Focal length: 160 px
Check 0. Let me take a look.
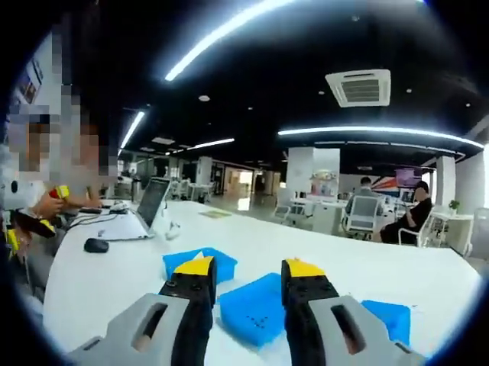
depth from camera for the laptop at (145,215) 63 cm
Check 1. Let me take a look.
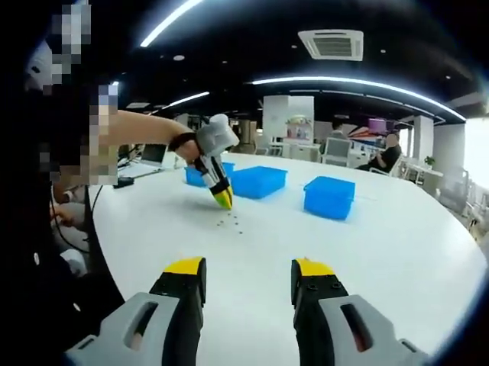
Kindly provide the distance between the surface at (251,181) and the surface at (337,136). 253 cm
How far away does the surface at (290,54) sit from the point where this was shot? 218 cm
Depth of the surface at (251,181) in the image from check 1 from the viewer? 43 cm
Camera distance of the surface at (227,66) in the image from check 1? 282 cm
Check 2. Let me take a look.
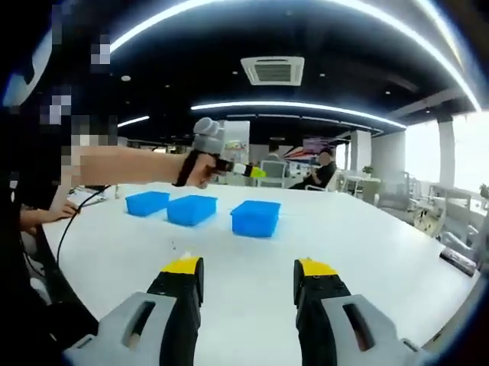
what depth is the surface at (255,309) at 17 cm
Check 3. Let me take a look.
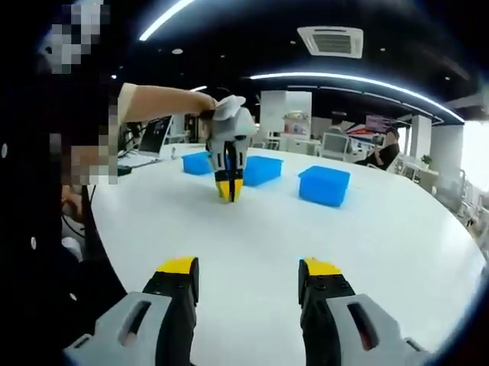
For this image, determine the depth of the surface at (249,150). 117 cm
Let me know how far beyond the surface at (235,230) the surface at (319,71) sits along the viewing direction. 244 cm
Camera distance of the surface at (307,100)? 361 cm
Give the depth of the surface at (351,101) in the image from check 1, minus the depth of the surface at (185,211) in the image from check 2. 327 cm
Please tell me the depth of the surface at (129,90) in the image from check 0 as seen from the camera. 226 cm
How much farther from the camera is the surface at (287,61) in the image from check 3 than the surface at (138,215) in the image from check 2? 211 cm
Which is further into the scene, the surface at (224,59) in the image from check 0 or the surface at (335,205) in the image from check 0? the surface at (335,205) in the image from check 0
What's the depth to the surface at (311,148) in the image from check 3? 311 cm
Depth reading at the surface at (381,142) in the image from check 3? 221 cm
